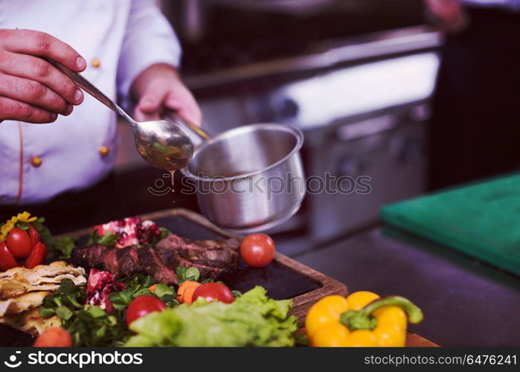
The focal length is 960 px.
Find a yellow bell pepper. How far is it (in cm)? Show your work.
Position in the image: (360, 321)
Opposite edges: (305, 324), (421, 316)
Apparent size = √((421 − 305)² + (324 − 316)²) = 116 px
True size ≈ 10.2 cm
Distance = focal length × true size / apparent size = 960 × 10.2 / 116 = 84.4 cm
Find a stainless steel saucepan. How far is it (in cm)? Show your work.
Position in the image: (250, 177)
Opposite edges: (198, 199), (299, 153)
Apparent size = √((299 − 198)² + (199 − 153)²) = 111 px
True size ≈ 12.4 cm
Distance = focal length × true size / apparent size = 960 × 12.4 / 111 = 107.2 cm
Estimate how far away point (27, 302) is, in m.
0.94
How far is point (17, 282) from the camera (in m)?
0.97
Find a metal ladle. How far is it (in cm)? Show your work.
Position in the image: (150, 132)
Opposite edges: (47, 59), (190, 159)
Apparent size = √((190 − 47)² + (159 − 59)²) = 174 px
True size ≈ 17.9 cm
Distance = focal length × true size / apparent size = 960 × 17.9 / 174 = 98.8 cm
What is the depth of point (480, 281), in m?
1.08
